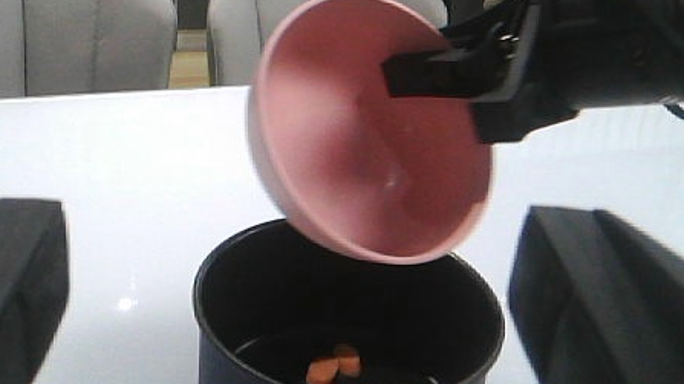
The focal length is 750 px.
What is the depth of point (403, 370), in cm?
50.2
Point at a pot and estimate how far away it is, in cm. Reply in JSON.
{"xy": [277, 297], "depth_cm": 51.8}
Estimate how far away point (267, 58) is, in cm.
35.0
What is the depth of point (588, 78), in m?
0.331
